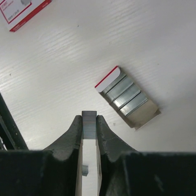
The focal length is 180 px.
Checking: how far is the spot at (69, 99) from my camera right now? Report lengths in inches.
9.5 in
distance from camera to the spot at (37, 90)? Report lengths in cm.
25.0 cm
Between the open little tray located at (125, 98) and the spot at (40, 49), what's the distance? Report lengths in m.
0.130 m
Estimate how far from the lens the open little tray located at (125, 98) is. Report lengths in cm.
21.8 cm
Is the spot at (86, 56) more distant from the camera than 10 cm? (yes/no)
yes
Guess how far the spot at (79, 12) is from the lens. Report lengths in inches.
8.2 in
